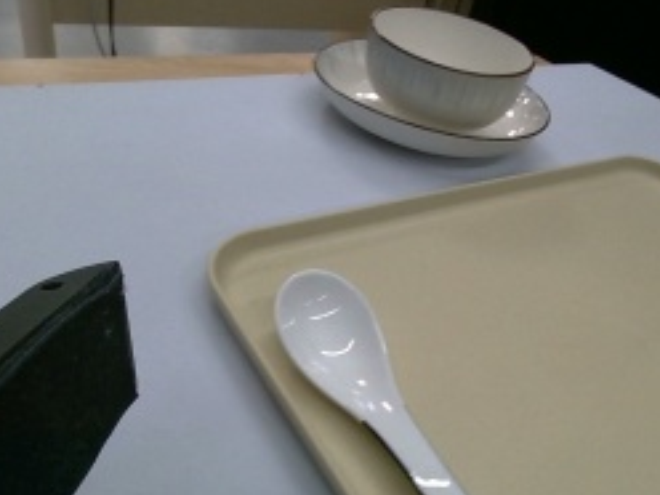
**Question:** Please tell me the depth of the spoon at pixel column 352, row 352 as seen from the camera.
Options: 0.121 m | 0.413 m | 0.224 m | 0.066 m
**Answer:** 0.224 m

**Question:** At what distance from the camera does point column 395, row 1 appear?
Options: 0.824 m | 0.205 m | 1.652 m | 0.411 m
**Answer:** 1.652 m

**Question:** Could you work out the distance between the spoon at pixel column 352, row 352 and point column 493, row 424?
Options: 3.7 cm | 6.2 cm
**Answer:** 6.2 cm

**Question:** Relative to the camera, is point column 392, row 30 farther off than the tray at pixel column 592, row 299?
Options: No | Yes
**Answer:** Yes

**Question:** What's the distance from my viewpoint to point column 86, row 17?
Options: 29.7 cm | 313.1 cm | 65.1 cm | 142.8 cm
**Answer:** 142.8 cm

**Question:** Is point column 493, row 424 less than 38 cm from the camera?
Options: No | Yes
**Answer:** Yes

